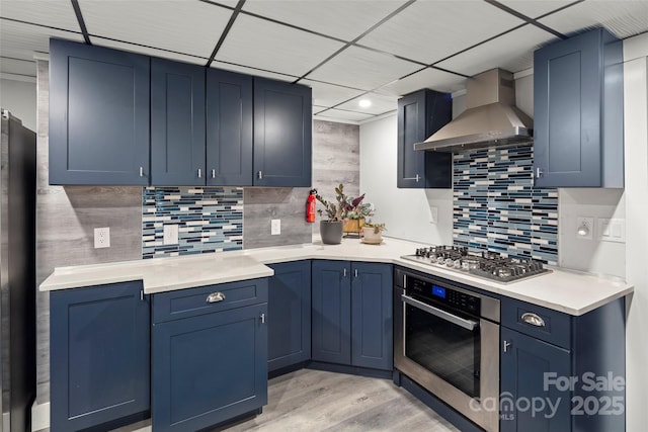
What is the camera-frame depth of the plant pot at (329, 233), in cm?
311.9
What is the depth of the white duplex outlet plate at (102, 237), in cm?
231.2
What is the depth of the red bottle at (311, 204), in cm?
315.6
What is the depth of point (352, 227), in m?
3.547
